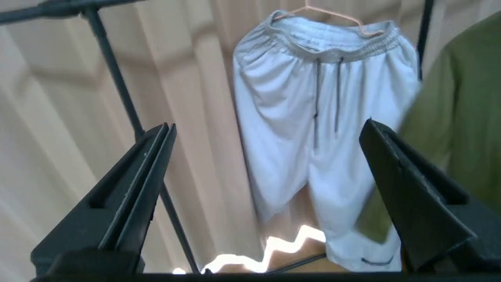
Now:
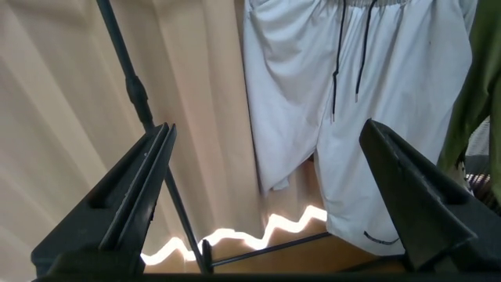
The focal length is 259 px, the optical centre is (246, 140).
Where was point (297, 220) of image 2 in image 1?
[293, 240]
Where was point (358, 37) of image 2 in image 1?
[333, 87]
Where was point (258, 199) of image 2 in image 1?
[256, 224]
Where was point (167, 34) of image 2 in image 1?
[167, 85]
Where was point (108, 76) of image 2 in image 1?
[115, 124]
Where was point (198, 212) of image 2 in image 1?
[200, 241]
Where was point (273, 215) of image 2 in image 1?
[270, 237]
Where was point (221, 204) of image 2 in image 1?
[221, 231]
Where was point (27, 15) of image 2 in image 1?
[47, 82]
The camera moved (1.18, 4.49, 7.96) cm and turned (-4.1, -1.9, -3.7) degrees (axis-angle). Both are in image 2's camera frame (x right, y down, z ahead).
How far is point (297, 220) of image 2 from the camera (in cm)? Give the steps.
Match in image 1: (293, 240)
Lens distortion: small
Without the rotation = (293, 240) rotated by (4.1, 1.9, 3.7) degrees = (295, 223)
Disparity in y = 223 - 220 = 3 px, too small to triangulate
Estimated depth ≈ 114.8 cm
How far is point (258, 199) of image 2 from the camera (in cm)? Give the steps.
Match in image 1: (256, 224)
Lens distortion: small
Without the rotation = (256, 224) rotated by (4.1, 1.9, 3.7) degrees = (260, 205)
Disparity in y = 205 - 199 = 6 px, too small to triangulate
Estimated depth ≈ 94.3 cm
